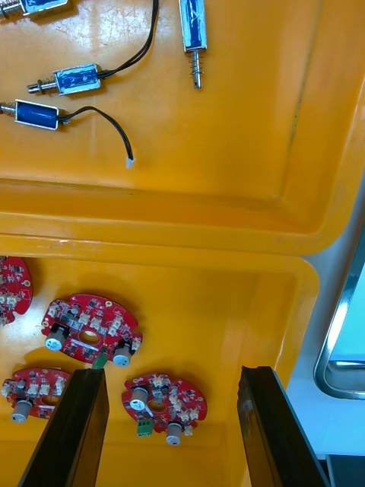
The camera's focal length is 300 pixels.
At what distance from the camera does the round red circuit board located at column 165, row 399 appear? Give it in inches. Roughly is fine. Close to 12 in.
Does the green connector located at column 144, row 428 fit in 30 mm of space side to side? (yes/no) yes
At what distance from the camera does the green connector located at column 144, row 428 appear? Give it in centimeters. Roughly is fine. 32 cm.
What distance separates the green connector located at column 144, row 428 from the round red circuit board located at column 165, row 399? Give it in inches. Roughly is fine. I'd say 2 in.
